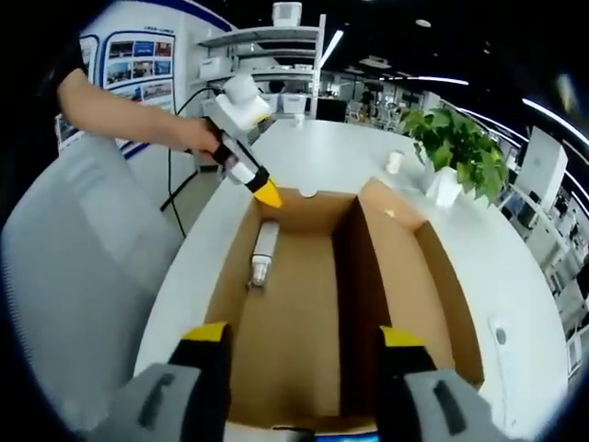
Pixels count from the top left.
Input: Say the depth of the point at (252,93).
1) 0.13 m 2) 0.19 m
Output: 2
Input: How far would I have to move to get from the point at (291,360) to the open shoe box seen at (303,295) in a straight line?
1) 0.19 m 2) 0.09 m
Output: 2
Input: Which of the point at (330,73) or the white tube seen at (263,250) is the shorter distance from the camera?
1) the point at (330,73) 2) the white tube seen at (263,250)
Output: 2
Input: how much behind the point at (187,308) is the point at (287,243)
1) 0.05 m 2) 0.10 m
Output: 2
Input: How much distance separates the camera from the open shoe box seen at (303,295)?
1) 0.18 m 2) 0.12 m 3) 0.08 m 4) 0.26 m
Output: 4
Input: Estimate the camera's range to the point at (241,319).
1) 0.22 m 2) 0.05 m 3) 0.03 m 4) 0.11 m
Output: 1
Input: What depth would a depth sensor at the camera report for the point at (291,360)?
1) 0.10 m 2) 0.19 m 3) 0.05 m
Output: 2
Input: Judging from the image, how far is the point at (330,73) from the white tube seen at (263,250)?
1) 6.41 m 2) 11.20 m 3) 2.10 m 4) 3.67 m
Output: 1
